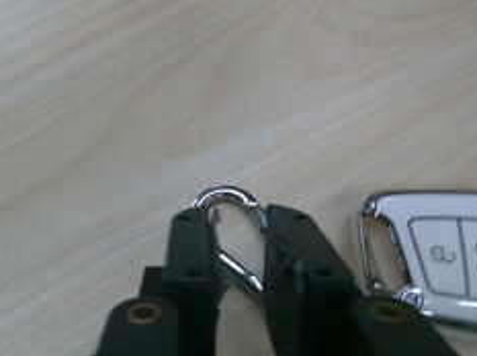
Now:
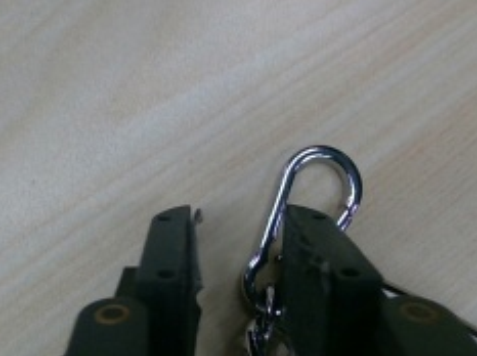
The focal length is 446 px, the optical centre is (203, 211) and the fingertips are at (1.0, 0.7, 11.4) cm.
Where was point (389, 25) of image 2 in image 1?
[400, 104]
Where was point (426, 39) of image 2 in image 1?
[432, 116]
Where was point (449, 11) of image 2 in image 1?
[450, 96]
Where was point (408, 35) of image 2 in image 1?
[416, 112]
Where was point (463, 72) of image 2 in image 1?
[466, 144]
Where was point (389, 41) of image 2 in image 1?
[400, 116]
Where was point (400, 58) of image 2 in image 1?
[410, 129]
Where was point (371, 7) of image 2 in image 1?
[384, 90]
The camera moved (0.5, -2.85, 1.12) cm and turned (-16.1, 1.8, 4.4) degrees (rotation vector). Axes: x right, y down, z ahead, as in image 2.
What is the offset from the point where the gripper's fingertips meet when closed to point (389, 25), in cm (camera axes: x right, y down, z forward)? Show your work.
Match in image 1: (400, 104)
Lens distortion: small
Corrected for the turn = (400, 104) rotated by (16.1, -1.8, -4.4) degrees = (391, -56)
Disparity in y = -56 - 25 = -81 px
Pixels from centre = -56 - 211 = -267 px
Depth = (focal length * move down - pixels from centre * move ahead) / disparity = (446 * (-2.85) - (-267) * 1.12) / (-81) = (-1271.1 - (-299.04)) / (-81) = -972.06 / (-81) = 12.0 cm
Right of the camera = (x - centre x) * depth / focal length = (389 - 203) * 12.0 / 446 = 5.0 cm
Down from the camera = (y - centre y) * depth / focal length = (25 - 211) * 12.0 / 446 = -5.0 cm
From the fingertips = (right, down, depth) - fingertips = (5.0, -5.0, 12.0) - (1.0, 0.7, 11.4) = (4.0, -5.7, 0.6) cm
If I closed now, would that point be between the fingertips? no
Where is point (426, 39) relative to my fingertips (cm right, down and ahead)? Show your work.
Match in image 1: (432, 116)
Lens distortion: small
Corrected for the turn = (432, 116) rotated by (16.1, -1.8, -4.4) degrees = (426, -44)
Disparity in y = -44 - 39 = -83 px
Pixels from centre = -44 - 211 = -255 px
Depth = (focal length * move down - pixels from centre * move ahead) / disparity = (446 * (-2.85) - (-255) * 1.12) / (-83) = (-1271.1 - (-285.6)) / (-83) = -985.5 / (-83) = 11.9 cm
Right of the camera = (x - centre x) * depth / focal length = (426 - 203) * 11.9 / 446 = 6.0 cm
Down from the camera = (y - centre y) * depth / focal length = (39 - 211) * 11.9 / 446 = -4.6 cm
From the fingertips = (right, down, depth) - fingertips = (6.0, -4.6, 11.9) - (1.0, 0.7, 11.4) = (5.0, -5.3, 0.5) cm
If I closed now, would that point be between the fingertips? no
